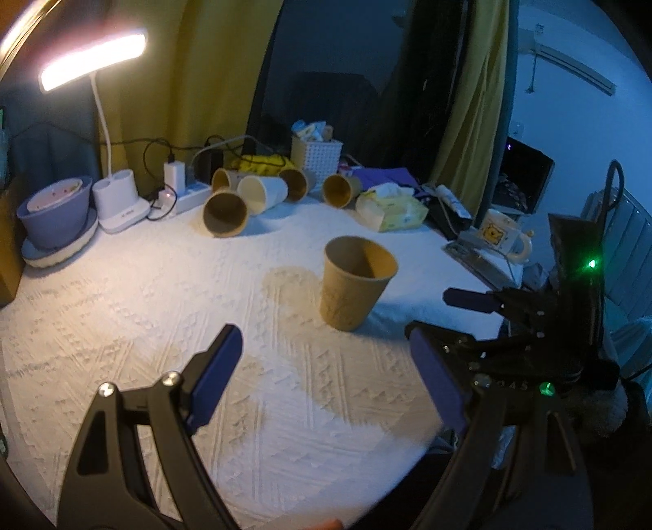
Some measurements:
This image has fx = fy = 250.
**Question:** If the robot picked up the white basket near (316, 157), which way would it have to carry it in the image to reach the brown paper cup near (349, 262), down or up?
**Answer:** down

**Question:** The white basket near (316, 157) is the target. Does the brown paper cup need to go farther from the camera or closer to it to reach it? Answer with one word.
**Answer:** farther

**Question:** Seen from the camera, does the brown paper cup appear closer or farther than the yellow tissue box near (404, 212)?
**Answer:** closer

